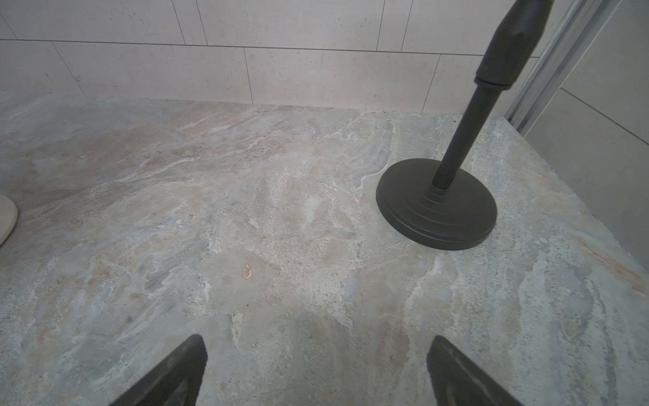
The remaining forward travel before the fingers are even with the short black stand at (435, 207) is 14 cm.
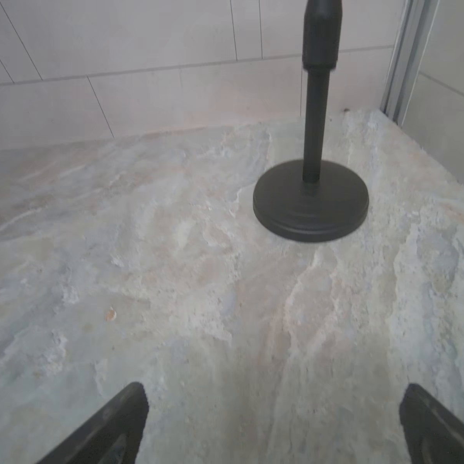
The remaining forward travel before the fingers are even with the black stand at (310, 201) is 17 cm.
